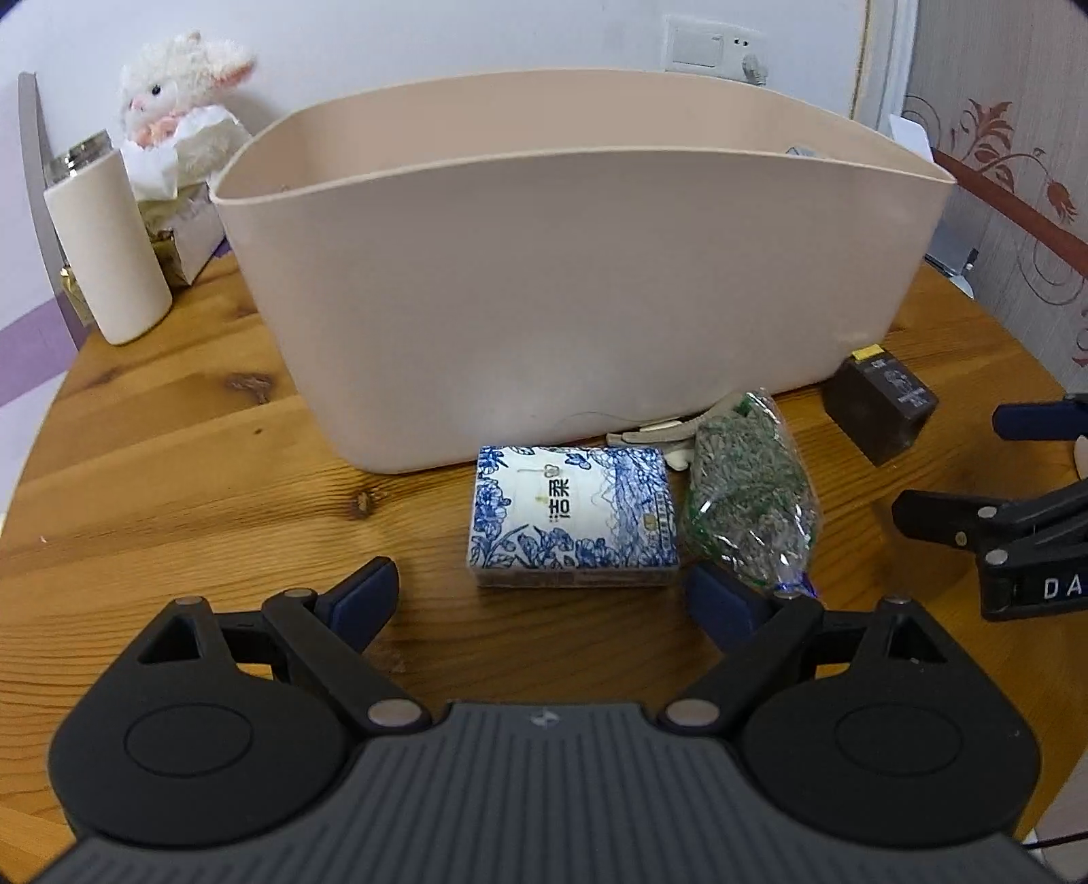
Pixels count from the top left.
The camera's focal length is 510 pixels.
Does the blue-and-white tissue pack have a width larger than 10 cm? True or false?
false
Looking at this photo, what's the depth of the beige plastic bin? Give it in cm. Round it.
The camera is 13 cm from the beige plastic bin.
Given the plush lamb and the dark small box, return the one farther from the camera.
I'd go with the plush lamb.
